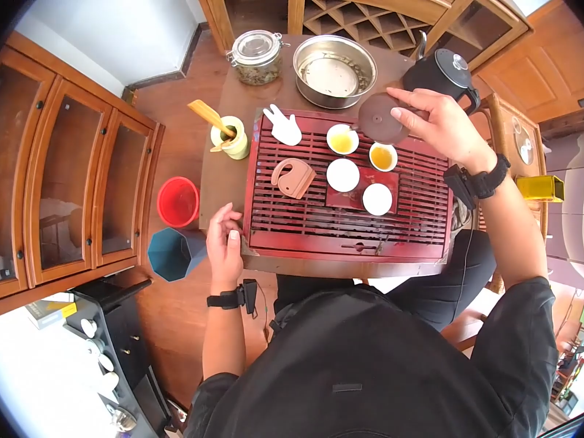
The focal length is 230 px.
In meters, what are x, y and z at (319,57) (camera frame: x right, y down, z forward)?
(0.059, -0.373, 0.417)

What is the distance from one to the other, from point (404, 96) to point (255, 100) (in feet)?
1.065

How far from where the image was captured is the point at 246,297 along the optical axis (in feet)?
1.384

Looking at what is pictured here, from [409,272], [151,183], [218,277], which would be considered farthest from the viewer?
[151,183]

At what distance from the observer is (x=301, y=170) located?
1.273ft

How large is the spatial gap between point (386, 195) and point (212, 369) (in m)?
0.451

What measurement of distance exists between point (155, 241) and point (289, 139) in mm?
755

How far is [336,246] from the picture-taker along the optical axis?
0.399 meters

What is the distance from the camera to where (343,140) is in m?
0.369

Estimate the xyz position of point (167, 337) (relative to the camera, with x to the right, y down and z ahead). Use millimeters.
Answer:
(-780, 732, 1100)

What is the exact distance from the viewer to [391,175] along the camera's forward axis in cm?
39.2

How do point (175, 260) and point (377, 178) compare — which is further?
point (175, 260)

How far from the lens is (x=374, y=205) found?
1.165ft

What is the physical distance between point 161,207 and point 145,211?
0.247 m

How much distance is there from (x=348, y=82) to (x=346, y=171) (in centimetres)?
23.4

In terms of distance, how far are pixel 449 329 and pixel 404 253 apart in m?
1.401

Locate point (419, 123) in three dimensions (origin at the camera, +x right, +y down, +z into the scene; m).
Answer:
(0.158, -0.121, 0.230)

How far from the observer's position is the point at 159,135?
104.0 centimetres

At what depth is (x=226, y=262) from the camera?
369mm

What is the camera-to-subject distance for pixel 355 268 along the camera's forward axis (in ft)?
1.469

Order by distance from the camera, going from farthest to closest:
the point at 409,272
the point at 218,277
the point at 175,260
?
the point at 175,260, the point at 409,272, the point at 218,277

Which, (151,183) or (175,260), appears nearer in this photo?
(175,260)
